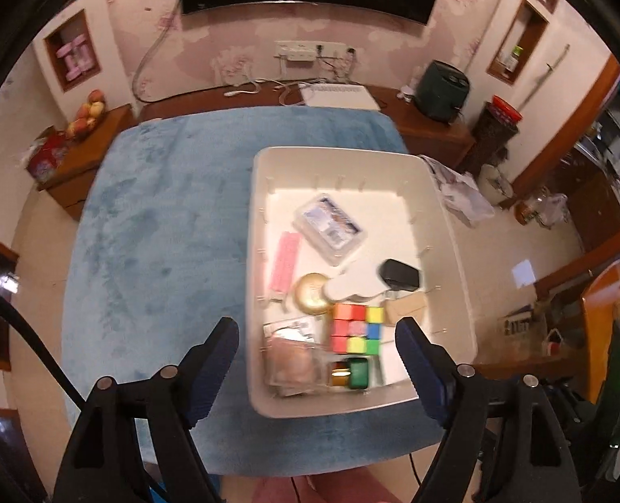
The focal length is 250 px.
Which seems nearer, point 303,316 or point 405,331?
point 405,331

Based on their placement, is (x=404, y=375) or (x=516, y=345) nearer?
(x=404, y=375)

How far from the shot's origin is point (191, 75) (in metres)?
0.875

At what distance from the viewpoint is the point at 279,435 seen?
9.44 inches

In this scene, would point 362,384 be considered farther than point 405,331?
Yes

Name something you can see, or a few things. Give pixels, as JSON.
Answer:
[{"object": "white bin", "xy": [447, 212]}, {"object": "clear plastic box", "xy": [292, 362]}]

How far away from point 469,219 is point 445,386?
4.666 feet

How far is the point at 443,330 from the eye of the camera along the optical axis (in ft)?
0.911

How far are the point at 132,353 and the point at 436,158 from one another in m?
1.448

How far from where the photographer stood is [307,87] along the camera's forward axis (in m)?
0.954

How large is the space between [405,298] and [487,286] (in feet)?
3.801

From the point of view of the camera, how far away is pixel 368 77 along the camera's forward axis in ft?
3.464

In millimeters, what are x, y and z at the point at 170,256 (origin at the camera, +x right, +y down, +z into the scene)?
(-202, 7, 319)

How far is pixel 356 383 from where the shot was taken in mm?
242

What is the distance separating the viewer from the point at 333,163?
0.336 metres

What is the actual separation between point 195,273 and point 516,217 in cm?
195.5

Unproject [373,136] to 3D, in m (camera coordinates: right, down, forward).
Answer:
(0.127, -0.234, 0.455)

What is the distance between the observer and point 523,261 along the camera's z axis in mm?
1198
